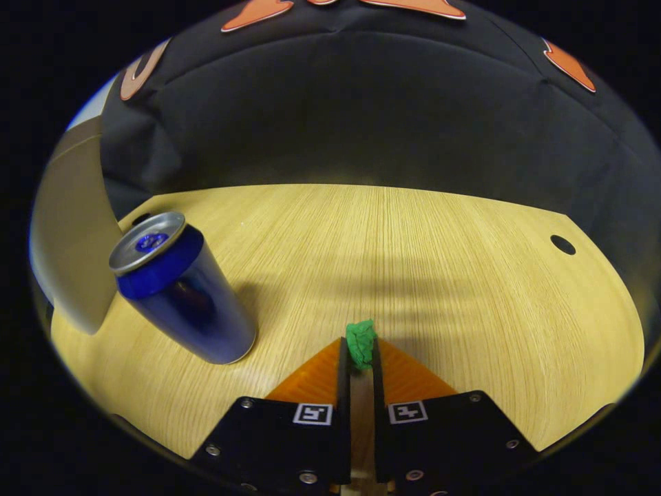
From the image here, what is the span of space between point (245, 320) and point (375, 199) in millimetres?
285

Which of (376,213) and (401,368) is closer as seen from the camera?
(401,368)

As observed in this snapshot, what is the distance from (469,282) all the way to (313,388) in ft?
0.653

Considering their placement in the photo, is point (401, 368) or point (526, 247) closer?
point (401, 368)

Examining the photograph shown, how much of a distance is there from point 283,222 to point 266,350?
0.204 metres

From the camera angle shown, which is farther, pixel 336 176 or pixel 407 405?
pixel 336 176

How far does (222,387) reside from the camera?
0.436ft

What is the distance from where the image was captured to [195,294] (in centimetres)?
10.7

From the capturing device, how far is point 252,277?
23.3 centimetres

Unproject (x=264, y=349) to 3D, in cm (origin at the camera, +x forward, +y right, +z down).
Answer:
(16.4, -5.8, 9.6)

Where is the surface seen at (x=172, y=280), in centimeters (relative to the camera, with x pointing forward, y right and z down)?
(9.2, -8.2, 1.8)

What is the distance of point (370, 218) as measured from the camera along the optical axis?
0.308m

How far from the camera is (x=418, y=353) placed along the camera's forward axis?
0.488 ft

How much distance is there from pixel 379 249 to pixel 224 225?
24.0 cm

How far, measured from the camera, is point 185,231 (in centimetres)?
10.5

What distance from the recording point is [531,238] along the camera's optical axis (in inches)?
9.74

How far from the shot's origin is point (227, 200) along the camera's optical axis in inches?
15.48

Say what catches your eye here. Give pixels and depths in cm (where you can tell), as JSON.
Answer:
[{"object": "pale grey panel", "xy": [72, 227]}, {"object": "crumpled paper", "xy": [360, 342], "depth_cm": 13.8}, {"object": "pop can", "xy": [182, 297], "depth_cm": 9.9}]
